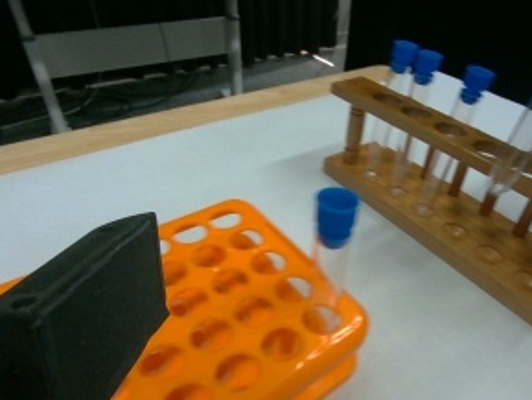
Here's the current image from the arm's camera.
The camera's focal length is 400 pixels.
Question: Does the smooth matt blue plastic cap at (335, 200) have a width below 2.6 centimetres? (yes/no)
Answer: Yes

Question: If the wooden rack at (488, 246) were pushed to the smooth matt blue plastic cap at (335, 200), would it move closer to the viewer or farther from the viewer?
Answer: Closer

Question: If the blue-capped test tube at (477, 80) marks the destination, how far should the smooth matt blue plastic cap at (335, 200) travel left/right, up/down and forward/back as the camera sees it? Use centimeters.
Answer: 9.1 centimetres right, then 7.7 centimetres up, then 9.8 centimetres forward

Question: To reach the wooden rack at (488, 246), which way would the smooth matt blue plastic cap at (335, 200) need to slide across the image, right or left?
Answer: Right

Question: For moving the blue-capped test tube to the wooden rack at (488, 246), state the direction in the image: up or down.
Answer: Down

